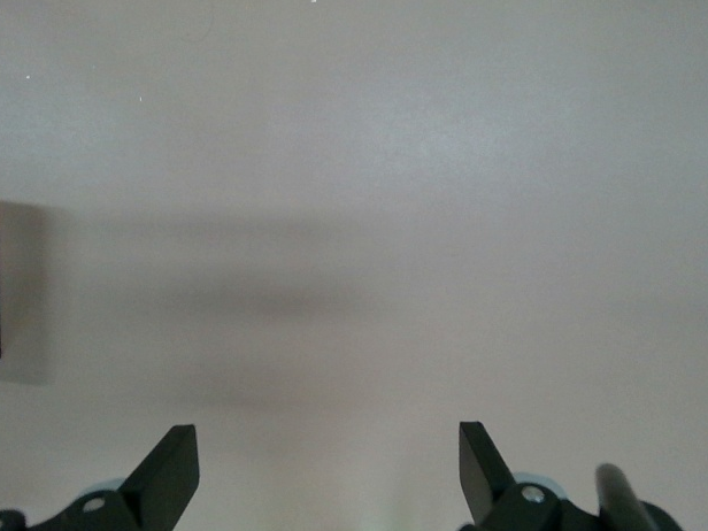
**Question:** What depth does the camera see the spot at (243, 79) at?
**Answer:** About 543 millimetres

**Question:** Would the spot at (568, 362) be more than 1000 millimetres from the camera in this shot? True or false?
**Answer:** False

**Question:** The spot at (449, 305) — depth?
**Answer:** About 595 millimetres

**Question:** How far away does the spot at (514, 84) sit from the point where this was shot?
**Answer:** About 536 millimetres

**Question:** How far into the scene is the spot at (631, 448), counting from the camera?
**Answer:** About 630 millimetres

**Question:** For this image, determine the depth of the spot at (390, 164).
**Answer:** About 560 millimetres

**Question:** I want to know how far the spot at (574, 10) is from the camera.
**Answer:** About 517 millimetres

